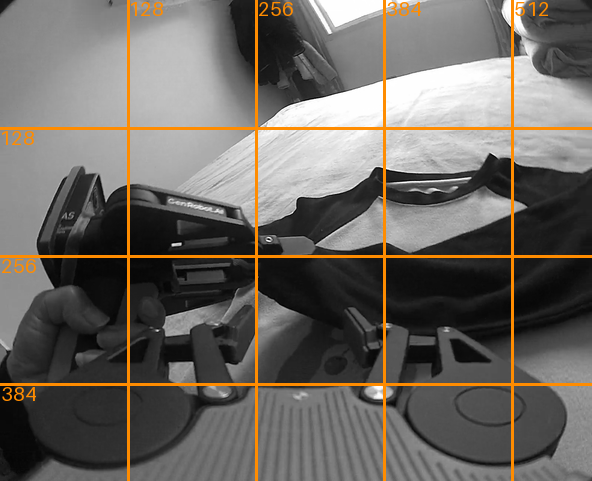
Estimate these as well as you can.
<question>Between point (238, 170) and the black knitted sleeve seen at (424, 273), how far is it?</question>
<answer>approx. 0.763 m</answer>
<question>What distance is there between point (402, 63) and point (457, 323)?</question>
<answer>approx. 2.439 m</answer>
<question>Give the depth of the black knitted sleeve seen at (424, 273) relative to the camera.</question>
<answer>approx. 0.187 m</answer>
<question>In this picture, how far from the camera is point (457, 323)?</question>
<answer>approx. 0.151 m</answer>
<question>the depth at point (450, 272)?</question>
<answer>approx. 0.175 m</answer>
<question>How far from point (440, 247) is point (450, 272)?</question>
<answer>approx. 0.037 m</answer>
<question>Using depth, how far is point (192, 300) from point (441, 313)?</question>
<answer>approx. 0.181 m</answer>
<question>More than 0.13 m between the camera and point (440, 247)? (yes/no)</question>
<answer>yes</answer>
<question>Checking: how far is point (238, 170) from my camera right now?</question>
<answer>approx. 0.844 m</answer>
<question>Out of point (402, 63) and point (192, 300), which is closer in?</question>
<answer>point (192, 300)</answer>
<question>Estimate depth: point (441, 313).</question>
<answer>approx. 0.160 m</answer>
